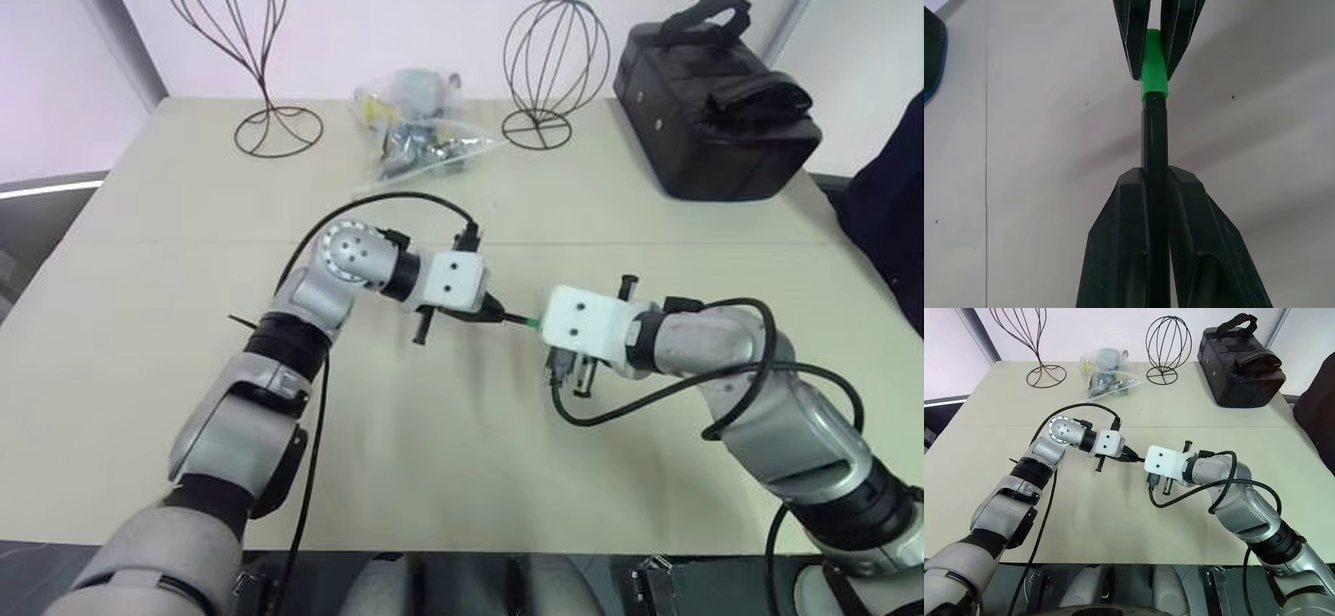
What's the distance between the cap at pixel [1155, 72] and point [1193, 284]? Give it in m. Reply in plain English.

The cap at pixel [1155, 72] and point [1193, 284] sit about 0.076 m from each other.

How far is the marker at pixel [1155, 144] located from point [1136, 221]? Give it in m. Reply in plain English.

distance from the marker at pixel [1155, 144] to point [1136, 221] is roughly 0.038 m

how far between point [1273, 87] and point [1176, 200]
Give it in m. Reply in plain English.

A string stretched from point [1273, 87] to point [1176, 200] would measure 0.118 m.

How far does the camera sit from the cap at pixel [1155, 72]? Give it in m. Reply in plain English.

The image puts the cap at pixel [1155, 72] at a depth of 0.103 m.

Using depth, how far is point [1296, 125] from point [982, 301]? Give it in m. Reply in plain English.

In the real scene, point [1296, 125] and point [982, 301] are separated by 0.258 m, point to point.

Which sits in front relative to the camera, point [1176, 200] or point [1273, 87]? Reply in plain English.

Comparing point [1176, 200] and point [1273, 87], the smaller distance from the camera belongs to point [1176, 200].

